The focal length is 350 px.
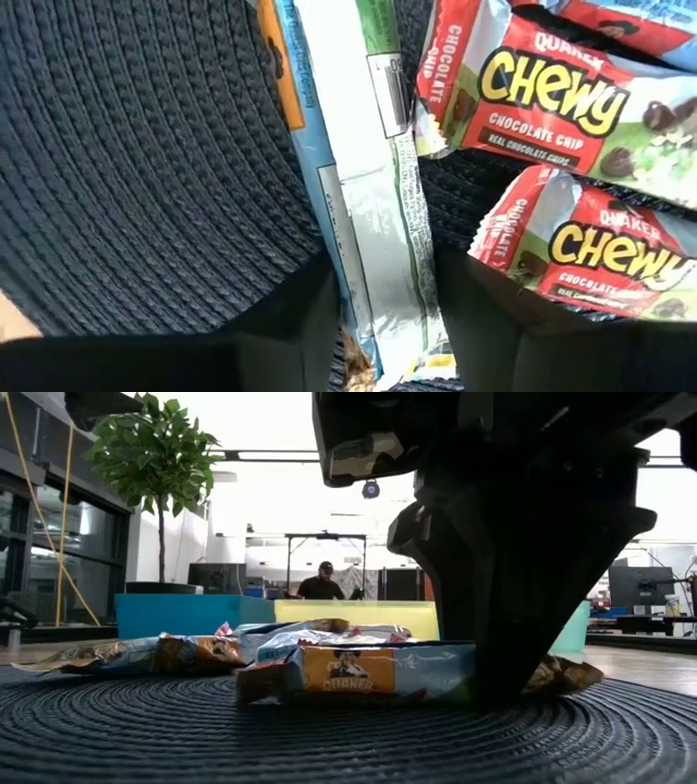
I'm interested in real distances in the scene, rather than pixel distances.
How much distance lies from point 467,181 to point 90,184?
10.8cm

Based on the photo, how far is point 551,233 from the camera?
93 mm

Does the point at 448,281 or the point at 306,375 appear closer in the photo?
the point at 306,375

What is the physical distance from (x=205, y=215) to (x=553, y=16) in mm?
104

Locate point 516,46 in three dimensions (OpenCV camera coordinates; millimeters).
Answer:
(37, -34, 80)

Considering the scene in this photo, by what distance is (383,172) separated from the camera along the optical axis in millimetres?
88

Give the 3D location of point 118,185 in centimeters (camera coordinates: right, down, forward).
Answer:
(-6.7, -0.3, 10.1)

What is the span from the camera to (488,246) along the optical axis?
96 mm

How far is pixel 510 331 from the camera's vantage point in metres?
0.061

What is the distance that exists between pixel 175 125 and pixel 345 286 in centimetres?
6.4

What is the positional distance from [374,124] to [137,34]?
6.7cm

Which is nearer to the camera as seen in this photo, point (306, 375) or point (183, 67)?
point (306, 375)

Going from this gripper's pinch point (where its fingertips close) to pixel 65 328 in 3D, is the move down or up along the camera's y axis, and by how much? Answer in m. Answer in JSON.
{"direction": "down", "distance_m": 0.022}

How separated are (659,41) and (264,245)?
11.0cm

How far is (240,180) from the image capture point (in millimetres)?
100

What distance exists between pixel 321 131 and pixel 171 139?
0.044 m

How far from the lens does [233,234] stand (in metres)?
0.103

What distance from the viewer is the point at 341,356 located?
10.9 centimetres

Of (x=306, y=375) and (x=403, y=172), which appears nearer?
(x=306, y=375)

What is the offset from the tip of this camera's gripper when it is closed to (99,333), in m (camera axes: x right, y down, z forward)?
(-0.091, 0.025, 0.002)

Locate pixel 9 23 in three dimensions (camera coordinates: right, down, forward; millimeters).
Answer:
(-90, -45, 92)

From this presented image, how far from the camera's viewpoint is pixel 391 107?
86mm

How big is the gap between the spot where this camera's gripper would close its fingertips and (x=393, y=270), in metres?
0.016

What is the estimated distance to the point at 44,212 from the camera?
101 millimetres

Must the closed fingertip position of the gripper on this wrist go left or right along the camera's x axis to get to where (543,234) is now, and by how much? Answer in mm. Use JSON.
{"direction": "right", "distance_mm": 40}
